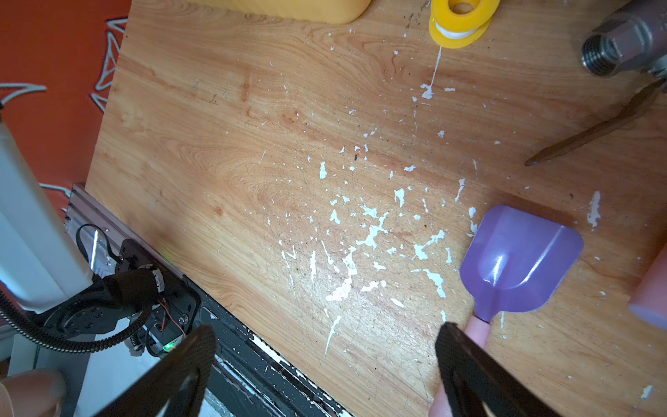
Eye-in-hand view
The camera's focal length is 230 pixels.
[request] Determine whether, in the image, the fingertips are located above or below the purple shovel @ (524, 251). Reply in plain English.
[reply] In the image, the fingertips are below the purple shovel @ (524, 251).
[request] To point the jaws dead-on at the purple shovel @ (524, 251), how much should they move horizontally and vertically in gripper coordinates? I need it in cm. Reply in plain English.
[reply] The in-plane displacement from the gripper axis to the purple shovel @ (524, 251) amounts to 18 cm to the right and 4 cm down.
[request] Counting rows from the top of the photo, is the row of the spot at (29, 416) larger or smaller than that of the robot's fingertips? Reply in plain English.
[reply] The row number is larger for the spot at (29, 416).
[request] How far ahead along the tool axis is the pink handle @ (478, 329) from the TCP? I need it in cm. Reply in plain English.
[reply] The along-axis distance from the fingertips to the pink handle @ (478, 329) works out to 8 cm.
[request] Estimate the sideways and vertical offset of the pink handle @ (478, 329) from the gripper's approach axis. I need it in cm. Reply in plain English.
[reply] To line the gripper up with the pink handle @ (478, 329) in its own frame, it should move 14 cm to the right and 11 cm down.
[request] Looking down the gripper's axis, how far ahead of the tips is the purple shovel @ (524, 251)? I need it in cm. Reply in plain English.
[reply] For the fingertips to be even with the purple shovel @ (524, 251), the arm must advance 11 cm.
